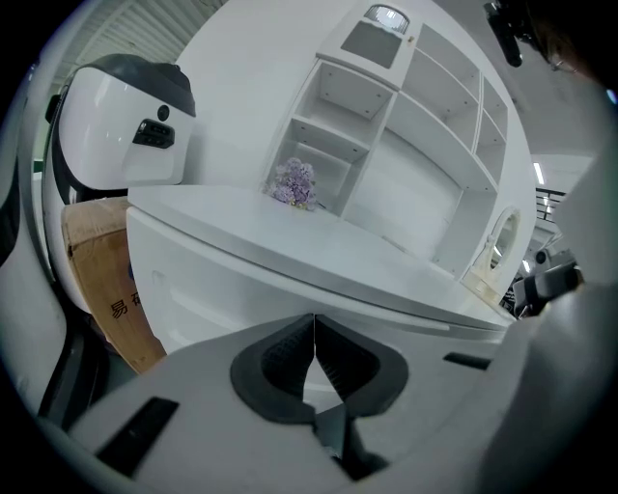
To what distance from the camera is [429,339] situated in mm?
127

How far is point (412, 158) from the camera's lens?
0.584 meters

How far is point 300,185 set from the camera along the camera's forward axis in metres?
0.374

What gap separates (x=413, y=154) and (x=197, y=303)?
0.933 m

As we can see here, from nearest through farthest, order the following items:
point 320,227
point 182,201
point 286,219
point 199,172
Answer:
1. point 182,201
2. point 286,219
3. point 320,227
4. point 199,172

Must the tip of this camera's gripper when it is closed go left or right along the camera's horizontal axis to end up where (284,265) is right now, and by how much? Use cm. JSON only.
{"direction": "left", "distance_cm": 2.7}

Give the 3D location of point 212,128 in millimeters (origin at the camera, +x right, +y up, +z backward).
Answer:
(-505, 598, -547)

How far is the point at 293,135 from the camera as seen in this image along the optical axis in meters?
0.452

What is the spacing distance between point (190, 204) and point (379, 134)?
0.510m

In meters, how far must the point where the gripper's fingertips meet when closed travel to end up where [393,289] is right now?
0.068

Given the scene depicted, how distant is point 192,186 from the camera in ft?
0.574

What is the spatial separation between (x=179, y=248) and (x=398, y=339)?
0.220m

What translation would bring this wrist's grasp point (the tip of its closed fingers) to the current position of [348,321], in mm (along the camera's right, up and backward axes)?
(25, -16, -11)

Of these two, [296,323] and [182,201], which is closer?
[296,323]

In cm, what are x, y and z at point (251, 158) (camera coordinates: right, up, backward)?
(-28.3, 41.0, -60.7)

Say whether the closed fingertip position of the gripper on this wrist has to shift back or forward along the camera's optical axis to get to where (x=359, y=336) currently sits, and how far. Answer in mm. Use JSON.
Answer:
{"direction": "back", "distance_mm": 39}

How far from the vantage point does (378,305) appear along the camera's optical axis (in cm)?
11.6

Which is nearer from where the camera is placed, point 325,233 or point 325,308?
point 325,308

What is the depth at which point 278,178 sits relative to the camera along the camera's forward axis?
1.195ft

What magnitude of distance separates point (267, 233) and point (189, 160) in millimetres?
898

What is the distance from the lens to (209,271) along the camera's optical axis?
0.102 meters

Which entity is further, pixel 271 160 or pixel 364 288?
pixel 271 160

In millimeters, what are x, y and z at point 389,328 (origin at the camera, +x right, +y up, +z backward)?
(76, -81, -120)

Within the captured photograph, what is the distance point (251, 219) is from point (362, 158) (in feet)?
1.488

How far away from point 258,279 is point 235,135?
2.630 ft

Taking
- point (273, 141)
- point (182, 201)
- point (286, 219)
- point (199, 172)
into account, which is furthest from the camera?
point (199, 172)

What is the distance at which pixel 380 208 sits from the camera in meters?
0.670
